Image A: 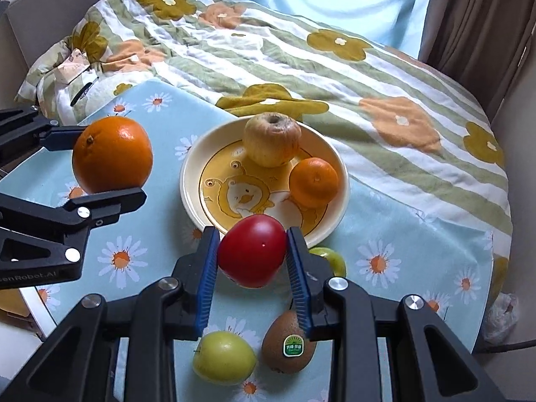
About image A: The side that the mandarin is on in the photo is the left.
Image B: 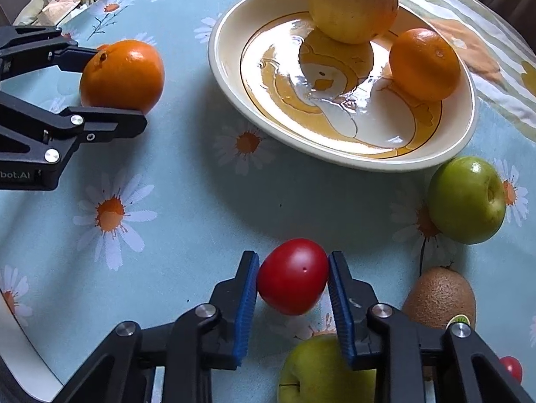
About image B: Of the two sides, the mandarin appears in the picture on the left.
